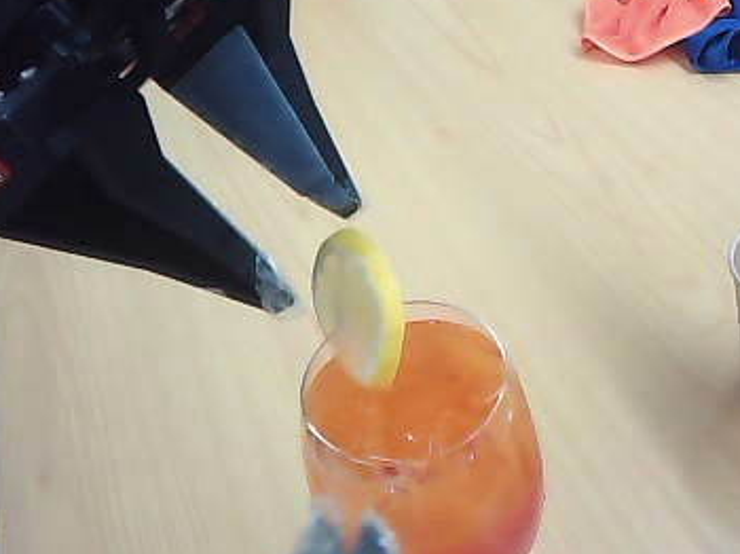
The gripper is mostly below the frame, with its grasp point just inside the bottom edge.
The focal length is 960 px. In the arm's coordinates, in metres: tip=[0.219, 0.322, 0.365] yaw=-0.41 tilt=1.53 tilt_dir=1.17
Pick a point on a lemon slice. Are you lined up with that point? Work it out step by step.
Lemon slice: pixel (356, 292)
Spot straight below the gripper: below the picture
Offset right in the picture ≈ -0.033 m
Offset up in the picture ≈ 0.172 m
Picture right, in the arm's axes = (cos(yaw), sin(yaw)) = (cos(-0.41), sin(-0.41)) = (0.917, -0.399)
Picture up, in the arm's axes = (-sin(yaw), cos(yaw)) = (0.399, 0.917)
Move = offset right * picture right + offset up * picture up = -0.033 * (0.917, -0.399) + 0.172 * (0.399, 0.917) = (0.038, 0.171) m
New position = tip + move = (0.219, 0.322) + (0.038, 0.171) = (0.257, 0.493) m
Length of the move = sqrt(0.038^2 + 0.171^2) = 0.175 m
Lined up (within 0.02 m)? 0.175 >= 0.02, so no
